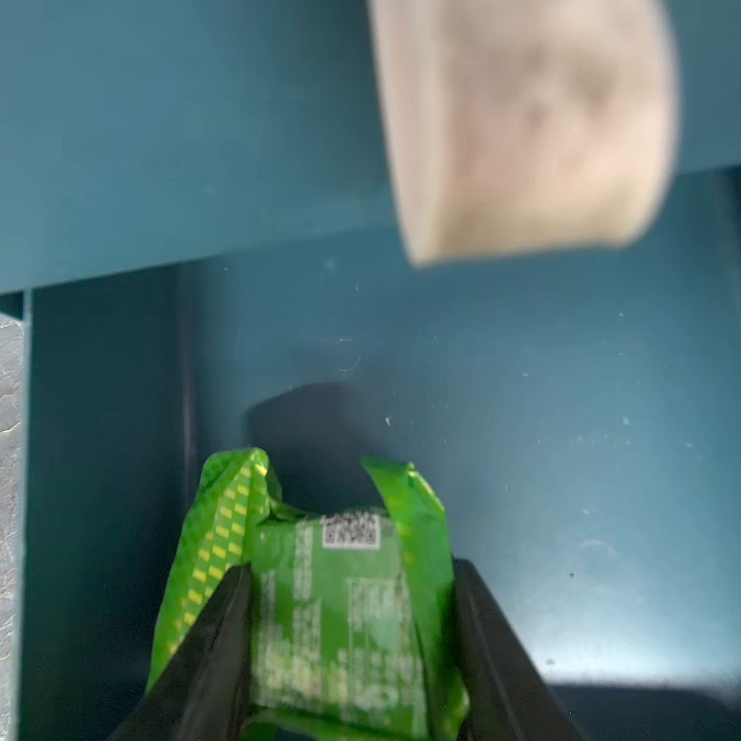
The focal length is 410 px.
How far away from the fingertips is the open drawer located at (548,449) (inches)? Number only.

2.8

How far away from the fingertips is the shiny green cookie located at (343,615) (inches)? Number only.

0.7

